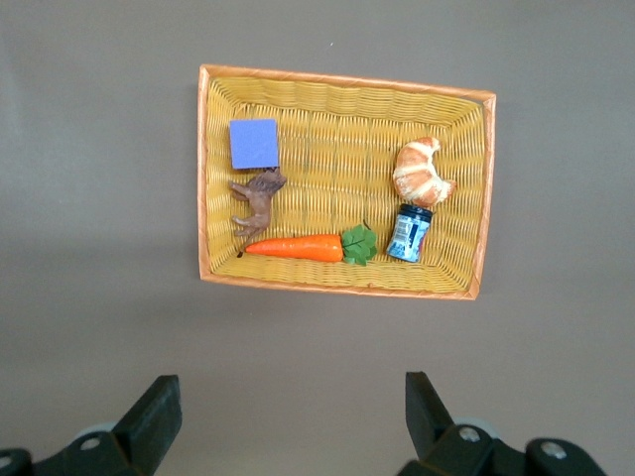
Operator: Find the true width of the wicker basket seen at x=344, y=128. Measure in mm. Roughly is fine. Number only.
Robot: 392
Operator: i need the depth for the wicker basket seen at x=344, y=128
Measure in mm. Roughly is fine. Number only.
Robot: 561
